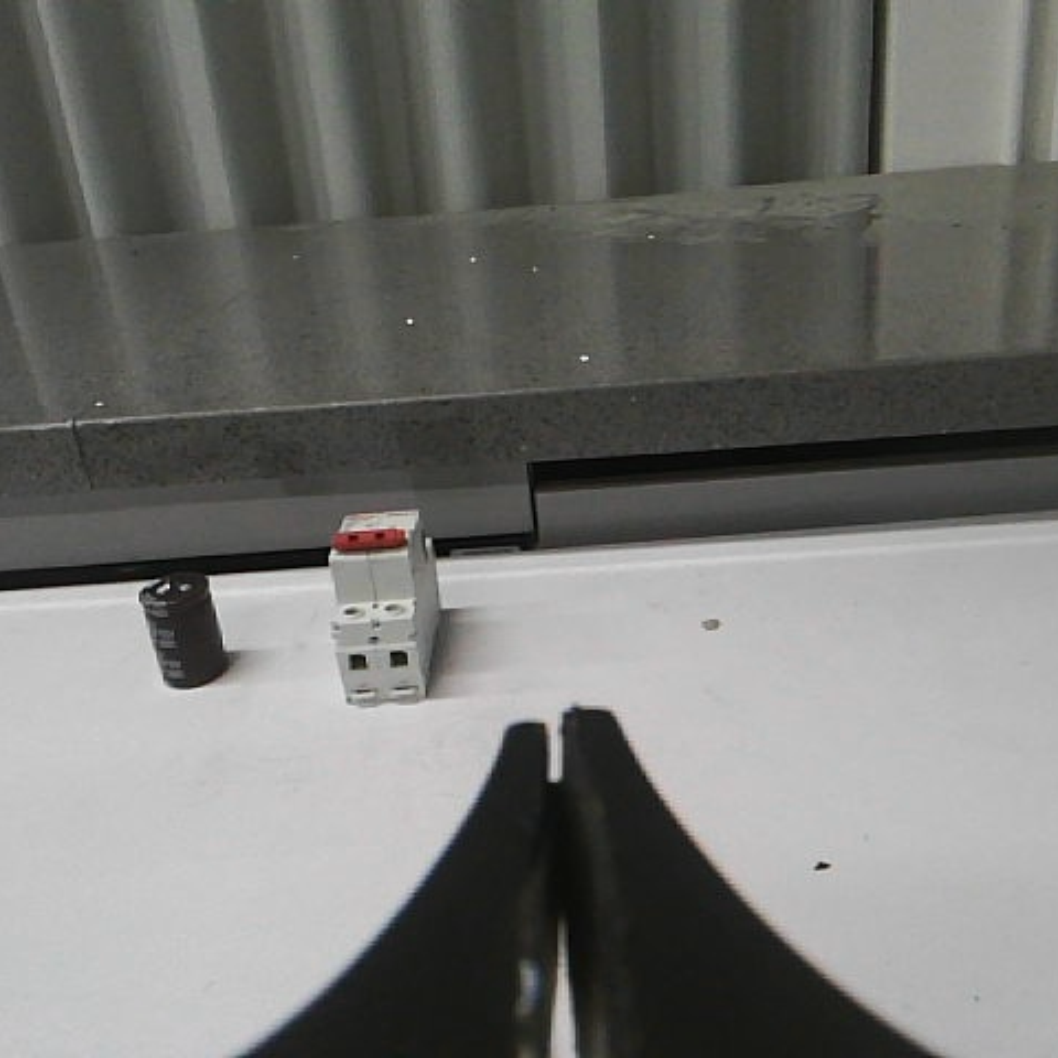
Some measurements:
Let me know the depth of the cylinder at (177, 605). Reply in plain English. -> Estimated at 483 mm.
How long is the cylinder at (177, 605), as best you can tell? Reply in plain English. -> 50 mm or so.
